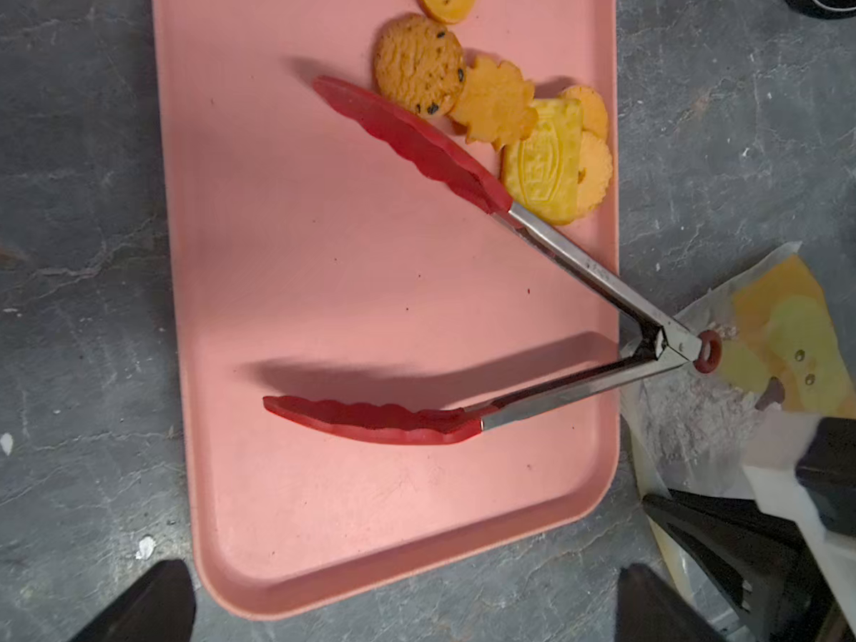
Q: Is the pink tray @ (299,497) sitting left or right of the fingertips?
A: left
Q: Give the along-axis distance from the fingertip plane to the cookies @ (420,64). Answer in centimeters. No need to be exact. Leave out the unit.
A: 17
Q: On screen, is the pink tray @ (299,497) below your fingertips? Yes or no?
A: no
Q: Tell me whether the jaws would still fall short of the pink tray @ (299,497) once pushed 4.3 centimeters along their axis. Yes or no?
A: yes
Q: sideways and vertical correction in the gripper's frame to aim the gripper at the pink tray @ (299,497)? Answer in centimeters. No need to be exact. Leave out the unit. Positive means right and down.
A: [-4, 7]
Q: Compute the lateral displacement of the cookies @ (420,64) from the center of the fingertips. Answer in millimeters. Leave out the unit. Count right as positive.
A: 10
